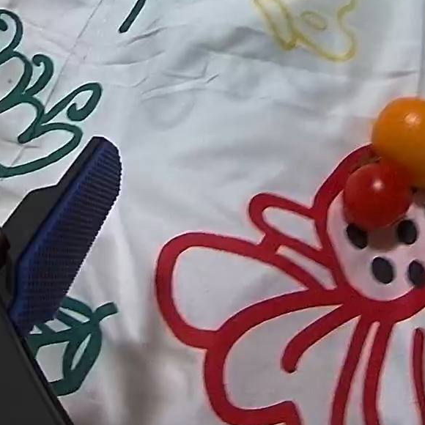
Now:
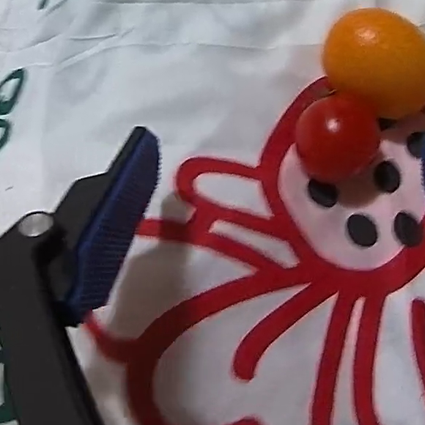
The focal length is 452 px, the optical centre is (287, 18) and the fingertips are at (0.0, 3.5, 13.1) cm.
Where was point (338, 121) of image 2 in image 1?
[381, 182]
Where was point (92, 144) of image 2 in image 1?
[174, 169]
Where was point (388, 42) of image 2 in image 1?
out of view
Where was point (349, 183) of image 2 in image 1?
[377, 232]
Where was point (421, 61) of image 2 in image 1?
out of view
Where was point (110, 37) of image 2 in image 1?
[198, 78]
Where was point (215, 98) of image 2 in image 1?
[281, 148]
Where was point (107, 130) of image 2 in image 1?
[189, 159]
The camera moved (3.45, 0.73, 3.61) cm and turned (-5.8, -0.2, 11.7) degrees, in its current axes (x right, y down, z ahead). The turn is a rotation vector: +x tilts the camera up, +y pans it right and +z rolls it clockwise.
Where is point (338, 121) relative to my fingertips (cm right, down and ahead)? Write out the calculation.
In image 1: (381, 182)
Lens distortion: too large to triangulate
Estimated depth ≈ 14.4 cm
Right of the camera = (x - centre x) * depth / focal length = (338 - 287) * 14.4 / 452 = 1.6 cm
Down from the camera = (y - centre y) * depth / focal length = (121 - 18) * 14.4 / 452 = 3.3 cm
Offset = (right, down, depth) - fingertips = (1.6, 3.3, 14.4) - (0.0, 3.5, 13.1) = (1.6, -0.2, 1.3) cm
Is that point where the fingertips would close? maybe
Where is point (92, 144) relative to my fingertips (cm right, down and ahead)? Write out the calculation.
In image 1: (174, 169)
Lens distortion: too large to triangulate
Estimated depth ≈ 13.8 cm
Right of the camera ≈ -6.6 cm
Down from the camera ≈ 4.3 cm
Offset = (right, down, depth) - fingertips = (-6.6, 4.3, 13.8) - (0.0, 3.5, 13.1) = (-6.6, 0.8, 0.7) cm
Is that point where the fingertips would close? no
